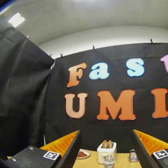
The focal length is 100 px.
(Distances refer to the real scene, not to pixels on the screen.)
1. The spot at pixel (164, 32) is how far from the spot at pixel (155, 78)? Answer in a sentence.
The Euclidean distance from the spot at pixel (155, 78) to the spot at pixel (164, 32) measures 214.9 centimetres.
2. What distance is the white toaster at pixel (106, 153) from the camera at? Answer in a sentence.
Measured from the camera, the white toaster at pixel (106, 153) is 43.7 centimetres away.
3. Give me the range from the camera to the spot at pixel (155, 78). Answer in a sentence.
From the lens, the spot at pixel (155, 78) is about 71.2 centimetres away.
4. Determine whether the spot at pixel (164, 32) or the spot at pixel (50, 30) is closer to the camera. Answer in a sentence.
Looking at the spot at pixel (164, 32) and the spot at pixel (50, 30), what sits nearer the lens is the spot at pixel (164, 32).
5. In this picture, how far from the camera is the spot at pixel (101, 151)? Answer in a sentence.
The estimated depth of the spot at pixel (101, 151) from the camera is 45.6 centimetres.
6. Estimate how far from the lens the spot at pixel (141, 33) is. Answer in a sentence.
The spot at pixel (141, 33) lies at roughly 170.4 centimetres from the camera.
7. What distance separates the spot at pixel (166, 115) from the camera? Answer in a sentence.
From the look of it, the spot at pixel (166, 115) is 53.9 centimetres from the camera.
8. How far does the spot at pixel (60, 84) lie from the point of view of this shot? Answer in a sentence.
The spot at pixel (60, 84) sits 119.0 centimetres from the camera.
